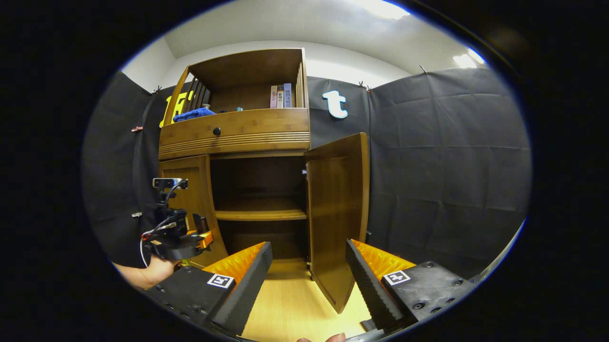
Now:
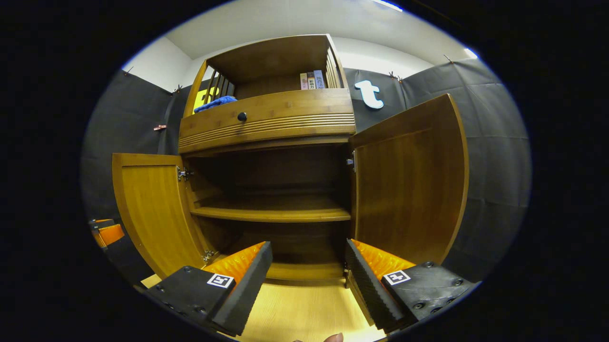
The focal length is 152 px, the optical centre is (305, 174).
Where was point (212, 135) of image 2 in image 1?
[190, 145]
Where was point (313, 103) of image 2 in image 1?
[276, 122]
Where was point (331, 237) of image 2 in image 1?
[295, 233]
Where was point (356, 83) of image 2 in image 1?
[324, 94]
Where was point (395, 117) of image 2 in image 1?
[331, 143]
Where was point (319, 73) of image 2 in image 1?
[289, 86]
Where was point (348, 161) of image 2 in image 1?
[303, 171]
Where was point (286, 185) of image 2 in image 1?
[253, 188]
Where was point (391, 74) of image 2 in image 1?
[360, 84]
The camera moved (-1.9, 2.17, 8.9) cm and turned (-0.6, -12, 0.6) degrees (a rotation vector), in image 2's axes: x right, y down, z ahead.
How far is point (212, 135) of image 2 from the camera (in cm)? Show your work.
Same point in image 1: (190, 145)
Lens distortion: too large to triangulate
Depth ≈ 37.3 cm
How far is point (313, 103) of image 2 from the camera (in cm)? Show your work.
Same point in image 1: (276, 122)
Lens distortion: too large to triangulate
Depth ≈ 35.6 cm
